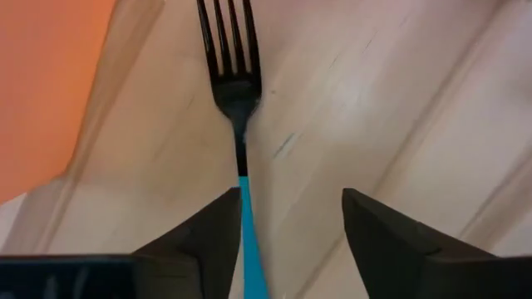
the fork seen at (235, 83) height off gripper centerline, wrist view: 4.2 cm up.
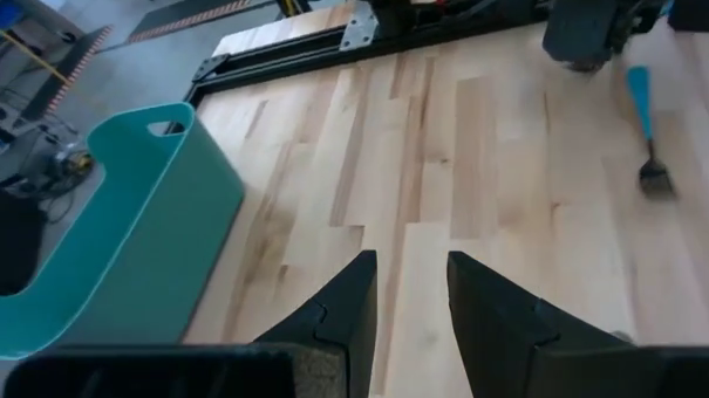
the teal bin seen at (113, 292) height off gripper centerline, wrist view: 12.1 cm down.
